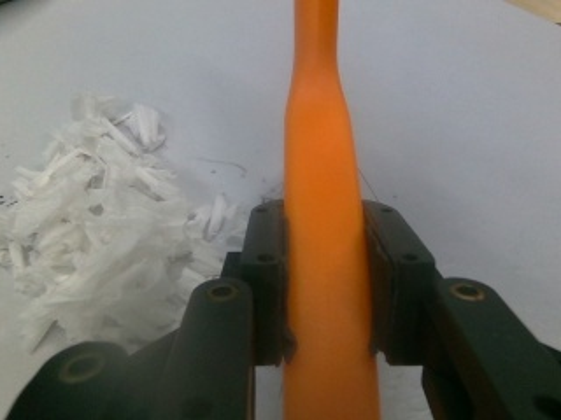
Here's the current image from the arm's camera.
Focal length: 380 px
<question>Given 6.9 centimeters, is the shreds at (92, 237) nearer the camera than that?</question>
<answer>No</answer>
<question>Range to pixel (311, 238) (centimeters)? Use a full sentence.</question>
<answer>The distance between the lens and pixel (311, 238) is 9.0 centimeters.</answer>
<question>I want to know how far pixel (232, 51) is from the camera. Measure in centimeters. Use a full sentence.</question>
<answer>Measured from the camera, pixel (232, 51) is 23.0 centimeters away.</answer>
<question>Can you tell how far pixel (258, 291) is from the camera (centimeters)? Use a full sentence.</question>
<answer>The distance from the camera to pixel (258, 291) comes out to 7.7 centimeters.</answer>
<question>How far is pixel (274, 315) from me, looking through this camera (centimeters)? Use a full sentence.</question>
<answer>Looking through the camera, pixel (274, 315) is about 7.7 centimeters away.</answer>
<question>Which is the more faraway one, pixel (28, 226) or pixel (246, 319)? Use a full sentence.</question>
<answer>In this photo, of pixel (28, 226) and pixel (246, 319), the more distant one is pixel (28, 226).</answer>
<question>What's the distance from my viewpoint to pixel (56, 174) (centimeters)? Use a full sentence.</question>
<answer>Pixel (56, 174) has a depth from the camera of 18.7 centimeters.</answer>
